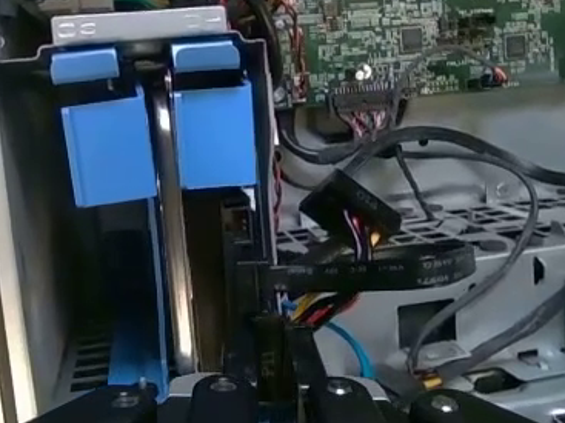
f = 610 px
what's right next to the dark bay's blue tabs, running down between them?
a shiny metal strip
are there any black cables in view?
yes, several black cables run across the right side.
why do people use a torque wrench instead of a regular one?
it lets you tighten a bolt to a set torque so it's neither too loose nor overtightened.
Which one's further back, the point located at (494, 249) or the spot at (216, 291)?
the point located at (494, 249)
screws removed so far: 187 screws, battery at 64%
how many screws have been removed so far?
187 screws
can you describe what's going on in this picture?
this looks like the inside of an opened computer or similar machine, with a metal chassis and a green circuit board along the top. on the left there's a dark bay with blue plastic parts, and black cables and connectors run across the middle and right. the dark tips of what is probably the gripper show along the bottom edge.
